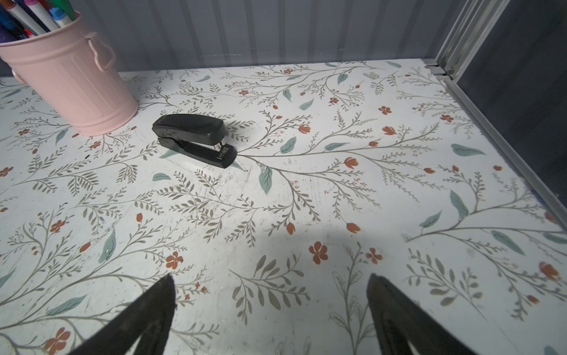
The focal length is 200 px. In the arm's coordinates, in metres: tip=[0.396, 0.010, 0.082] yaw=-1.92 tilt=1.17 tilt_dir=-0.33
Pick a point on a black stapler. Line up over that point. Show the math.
Black stapler: pixel (196, 138)
Where the gripper would land: (279, 312)
Error right in the picture ≈ -0.092 m
Error up in the picture ≈ 0.151 m
Picture right, in the arm's axes = (cos(yaw), sin(yaw)) = (cos(-1.92), sin(-1.92)) = (-0.342, -0.940)
Picture up, in the arm's axes = (-sin(yaw), cos(yaw)) = (0.940, -0.342)
Move = error right × picture right + error up × picture up = -0.092 × (-0.342, -0.940) + 0.151 × (0.940, -0.342) = (0.173, 0.035) m
Target = tip + move = (0.396, 0.010) + (0.173, 0.035) = (0.569, 0.045) m
Distance to move = √(0.173² + 0.035²) = 0.177 m
Lined up already (within 0.02 m)? 0.177 ≥ 0.02, so no
